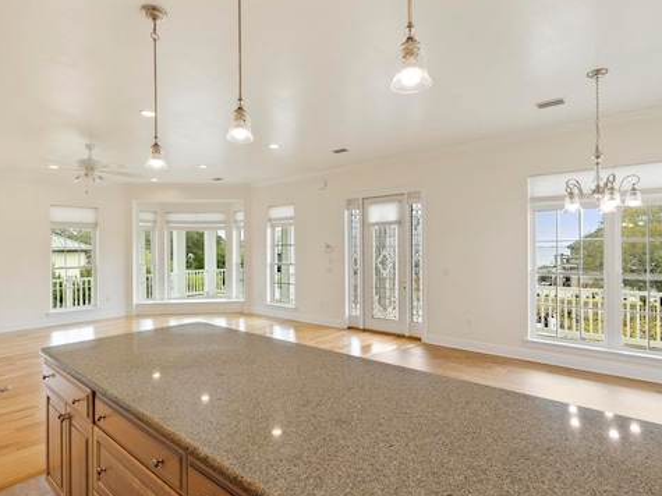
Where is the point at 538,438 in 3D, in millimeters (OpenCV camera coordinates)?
(597, 546, 1197)

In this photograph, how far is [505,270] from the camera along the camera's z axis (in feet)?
17.1

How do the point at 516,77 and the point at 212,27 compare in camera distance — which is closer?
the point at 212,27

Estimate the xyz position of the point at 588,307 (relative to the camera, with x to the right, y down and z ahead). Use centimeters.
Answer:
(296, 67, 474)

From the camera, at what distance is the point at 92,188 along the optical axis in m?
8.04

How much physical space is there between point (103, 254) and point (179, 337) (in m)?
6.70

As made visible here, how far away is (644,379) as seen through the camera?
4.28 meters

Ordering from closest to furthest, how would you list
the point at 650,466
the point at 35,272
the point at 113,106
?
the point at 650,466 → the point at 113,106 → the point at 35,272

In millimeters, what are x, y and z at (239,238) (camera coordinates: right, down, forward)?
(-2048, -210, 9128)

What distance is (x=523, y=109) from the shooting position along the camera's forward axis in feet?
13.5

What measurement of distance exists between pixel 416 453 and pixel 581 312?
4.55 metres

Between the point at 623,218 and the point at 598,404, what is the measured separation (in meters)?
2.08

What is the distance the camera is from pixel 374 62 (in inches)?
118

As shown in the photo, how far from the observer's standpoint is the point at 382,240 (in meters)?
6.77

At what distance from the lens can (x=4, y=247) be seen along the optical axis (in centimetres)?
699

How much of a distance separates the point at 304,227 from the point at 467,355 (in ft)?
12.4

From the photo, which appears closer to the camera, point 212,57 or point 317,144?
point 212,57

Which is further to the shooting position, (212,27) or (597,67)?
(597,67)

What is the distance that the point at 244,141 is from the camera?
2.06 meters

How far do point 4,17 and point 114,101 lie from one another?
1345mm

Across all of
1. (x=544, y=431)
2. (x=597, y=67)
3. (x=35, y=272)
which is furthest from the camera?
(x=35, y=272)

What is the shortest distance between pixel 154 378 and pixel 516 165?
481 centimetres

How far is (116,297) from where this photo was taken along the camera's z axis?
8417 mm
